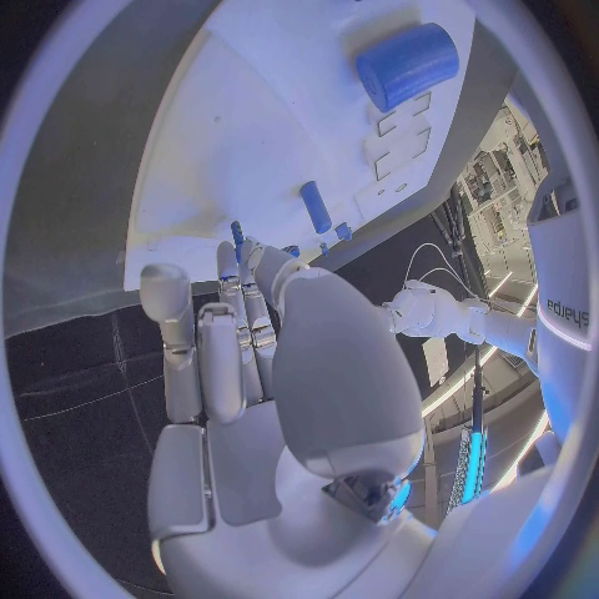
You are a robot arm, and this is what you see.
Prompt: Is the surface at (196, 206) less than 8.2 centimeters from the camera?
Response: no

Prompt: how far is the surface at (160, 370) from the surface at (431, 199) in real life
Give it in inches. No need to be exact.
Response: Best guess: 43 inches.

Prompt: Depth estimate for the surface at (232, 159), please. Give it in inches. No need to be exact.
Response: 4 inches.

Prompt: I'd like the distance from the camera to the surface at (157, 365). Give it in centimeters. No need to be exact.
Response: 56 centimeters from the camera.

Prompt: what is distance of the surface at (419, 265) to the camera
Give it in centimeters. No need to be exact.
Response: 64 centimeters from the camera.

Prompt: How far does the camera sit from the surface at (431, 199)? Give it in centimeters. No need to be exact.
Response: Around 37 centimeters.

